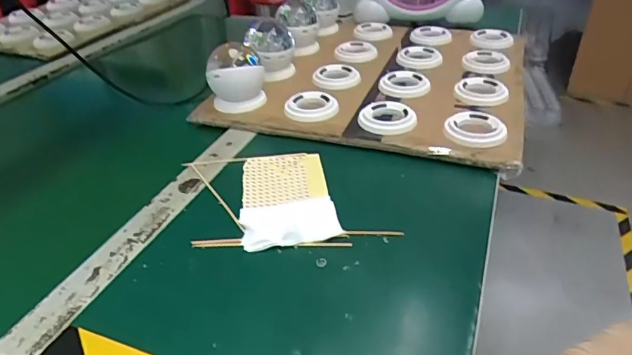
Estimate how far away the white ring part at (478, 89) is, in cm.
63.8
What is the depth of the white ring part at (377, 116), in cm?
57.9
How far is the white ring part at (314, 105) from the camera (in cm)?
61.7
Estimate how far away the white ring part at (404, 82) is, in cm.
66.8
